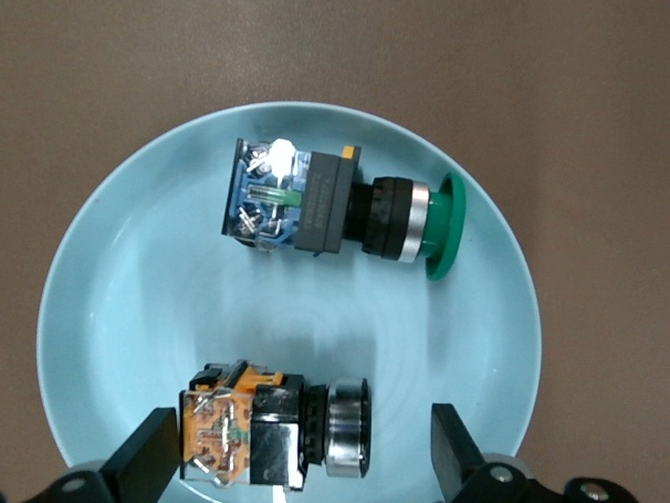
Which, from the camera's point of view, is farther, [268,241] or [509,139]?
[509,139]

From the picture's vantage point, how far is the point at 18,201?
0.170 metres

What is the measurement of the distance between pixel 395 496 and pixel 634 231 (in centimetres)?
14.9

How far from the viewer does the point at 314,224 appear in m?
0.141

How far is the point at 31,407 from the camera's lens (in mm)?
178

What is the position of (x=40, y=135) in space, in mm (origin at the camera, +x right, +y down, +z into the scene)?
(-117, -46, 168)

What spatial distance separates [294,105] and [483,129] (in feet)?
0.252

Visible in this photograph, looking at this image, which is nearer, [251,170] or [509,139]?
[251,170]

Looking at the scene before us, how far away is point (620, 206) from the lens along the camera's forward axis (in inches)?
6.85

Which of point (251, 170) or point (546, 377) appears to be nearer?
point (251, 170)

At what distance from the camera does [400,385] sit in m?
0.177

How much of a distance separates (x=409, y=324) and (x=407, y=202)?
5.6 cm

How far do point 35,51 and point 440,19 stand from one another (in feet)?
0.520

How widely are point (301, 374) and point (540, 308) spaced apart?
0.337 ft

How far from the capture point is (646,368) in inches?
7.10

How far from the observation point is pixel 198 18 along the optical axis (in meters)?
0.165

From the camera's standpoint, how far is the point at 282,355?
17.6 cm

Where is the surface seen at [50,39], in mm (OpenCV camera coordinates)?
(-111, -83, 165)

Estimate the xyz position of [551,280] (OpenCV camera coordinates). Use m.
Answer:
(0.089, 0.012, 0.176)

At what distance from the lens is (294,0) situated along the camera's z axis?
16.5 centimetres

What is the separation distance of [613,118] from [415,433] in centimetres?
15.2
